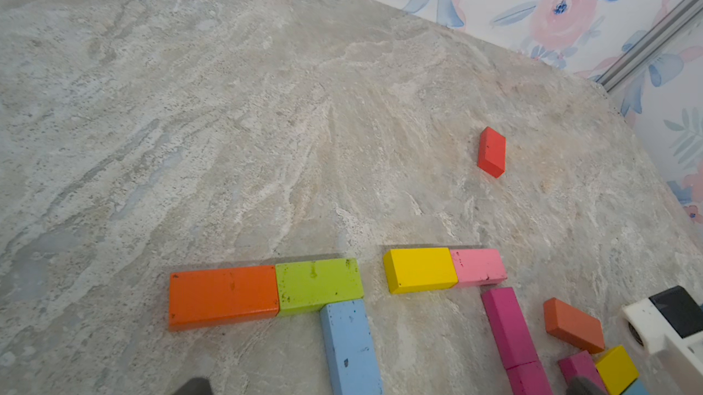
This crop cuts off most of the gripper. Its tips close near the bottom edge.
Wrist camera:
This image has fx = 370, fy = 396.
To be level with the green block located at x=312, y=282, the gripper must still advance 13cm.
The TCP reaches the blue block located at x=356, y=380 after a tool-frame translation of 2cm to the left, 12cm down and 9cm forward.
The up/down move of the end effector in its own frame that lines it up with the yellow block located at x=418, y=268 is 10cm down.
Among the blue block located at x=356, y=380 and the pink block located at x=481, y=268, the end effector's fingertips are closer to the blue block.
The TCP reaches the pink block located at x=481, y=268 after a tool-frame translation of 8cm to the right, 12cm down and 19cm forward.
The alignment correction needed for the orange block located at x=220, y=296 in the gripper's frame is 10cm to the left and 7cm down.
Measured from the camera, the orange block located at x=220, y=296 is 22cm away.
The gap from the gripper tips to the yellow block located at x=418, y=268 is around 20cm.
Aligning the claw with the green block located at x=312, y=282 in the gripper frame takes 5cm to the left and 8cm down.
